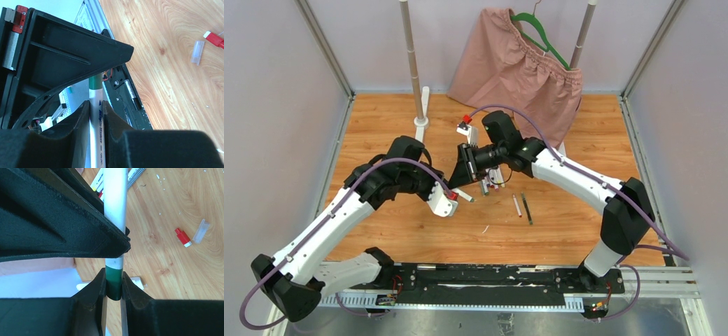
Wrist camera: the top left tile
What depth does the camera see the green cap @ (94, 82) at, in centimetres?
13 centimetres
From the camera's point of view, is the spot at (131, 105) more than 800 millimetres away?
no
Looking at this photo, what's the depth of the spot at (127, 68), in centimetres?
44 centimetres
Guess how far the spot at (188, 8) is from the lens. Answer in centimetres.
30 centimetres
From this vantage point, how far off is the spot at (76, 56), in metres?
0.12 metres
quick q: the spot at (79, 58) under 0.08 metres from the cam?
no
